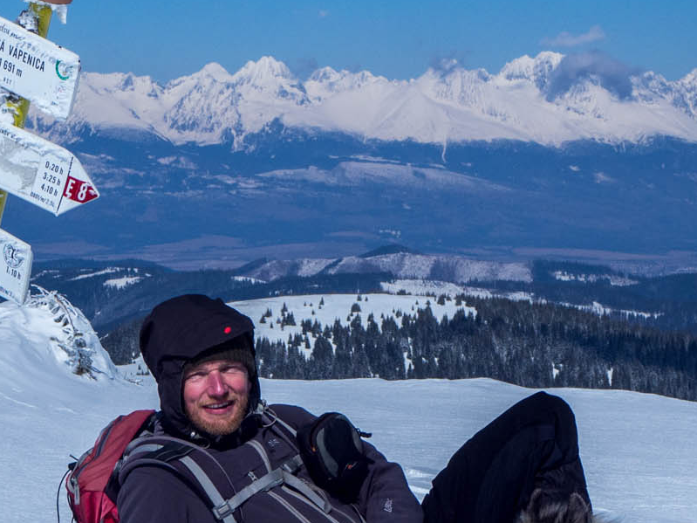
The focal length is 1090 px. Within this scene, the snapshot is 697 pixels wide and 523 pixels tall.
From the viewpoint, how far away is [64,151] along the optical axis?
6.05 meters

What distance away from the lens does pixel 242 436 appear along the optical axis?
184 inches

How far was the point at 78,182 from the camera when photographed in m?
5.98

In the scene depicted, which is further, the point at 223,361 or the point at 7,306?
the point at 7,306

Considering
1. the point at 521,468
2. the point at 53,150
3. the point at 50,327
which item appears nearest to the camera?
the point at 521,468

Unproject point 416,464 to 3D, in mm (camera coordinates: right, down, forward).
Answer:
(741, 2202, 11643)

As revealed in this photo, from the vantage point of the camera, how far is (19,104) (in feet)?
20.4

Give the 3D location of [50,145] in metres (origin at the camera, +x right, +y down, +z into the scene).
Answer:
(-1.53, -0.59, 5.92)

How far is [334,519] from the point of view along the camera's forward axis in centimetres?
460

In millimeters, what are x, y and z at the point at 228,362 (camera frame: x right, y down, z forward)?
(-496, 431, 4625)

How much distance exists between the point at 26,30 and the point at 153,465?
9.42ft

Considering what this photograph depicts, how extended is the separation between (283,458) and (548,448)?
3.72 ft

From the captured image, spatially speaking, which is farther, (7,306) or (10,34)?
(7,306)

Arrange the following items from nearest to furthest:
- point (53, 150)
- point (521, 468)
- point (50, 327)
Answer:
point (521, 468), point (53, 150), point (50, 327)

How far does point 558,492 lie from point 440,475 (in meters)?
0.68

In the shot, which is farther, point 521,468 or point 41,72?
point 41,72

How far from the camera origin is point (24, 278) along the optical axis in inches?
241

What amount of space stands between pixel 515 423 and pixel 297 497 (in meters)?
0.98

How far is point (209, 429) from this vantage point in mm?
4587

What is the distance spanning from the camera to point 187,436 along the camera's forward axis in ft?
15.3

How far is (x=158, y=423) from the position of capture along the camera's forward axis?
190 inches

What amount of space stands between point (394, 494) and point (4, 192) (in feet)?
9.79

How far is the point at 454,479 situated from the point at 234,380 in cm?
108
